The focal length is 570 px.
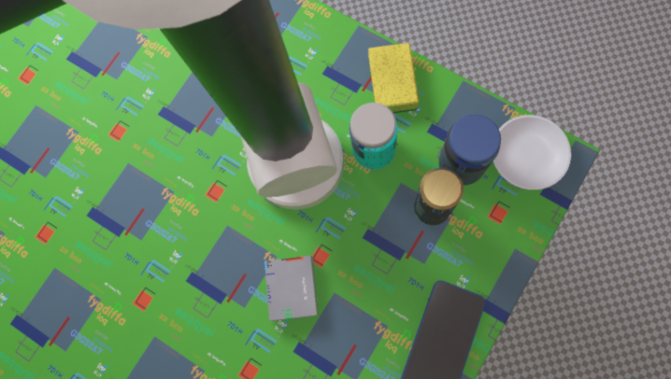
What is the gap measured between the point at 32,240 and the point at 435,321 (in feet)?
1.98

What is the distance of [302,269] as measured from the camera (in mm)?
795

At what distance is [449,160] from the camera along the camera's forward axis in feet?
2.45

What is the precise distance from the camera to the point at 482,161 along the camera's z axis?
2.331ft

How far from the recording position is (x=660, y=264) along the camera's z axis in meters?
1.56

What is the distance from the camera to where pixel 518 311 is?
156.8cm

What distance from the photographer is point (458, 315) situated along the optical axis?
2.571ft

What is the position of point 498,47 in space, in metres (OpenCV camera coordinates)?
(0.497, -0.435, 1.736)

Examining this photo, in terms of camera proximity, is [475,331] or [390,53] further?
[390,53]

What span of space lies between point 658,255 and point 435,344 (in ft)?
3.59

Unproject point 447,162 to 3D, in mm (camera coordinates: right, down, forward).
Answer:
(150, -36, 768)

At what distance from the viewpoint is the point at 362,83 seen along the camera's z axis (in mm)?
875

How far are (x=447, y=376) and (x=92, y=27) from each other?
30.15 inches

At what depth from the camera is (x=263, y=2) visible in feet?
1.32

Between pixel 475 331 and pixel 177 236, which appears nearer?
pixel 475 331

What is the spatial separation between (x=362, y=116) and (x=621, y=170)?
1.19 m
